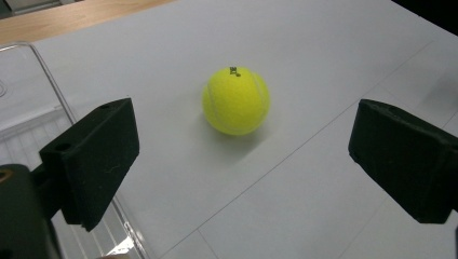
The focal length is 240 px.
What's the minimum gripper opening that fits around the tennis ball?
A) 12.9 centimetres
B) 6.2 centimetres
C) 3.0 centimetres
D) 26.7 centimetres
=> B) 6.2 centimetres
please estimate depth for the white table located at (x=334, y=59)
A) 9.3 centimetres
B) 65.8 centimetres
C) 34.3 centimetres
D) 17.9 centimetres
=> C) 34.3 centimetres
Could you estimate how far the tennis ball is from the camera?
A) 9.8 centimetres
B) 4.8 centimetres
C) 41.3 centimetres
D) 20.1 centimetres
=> D) 20.1 centimetres
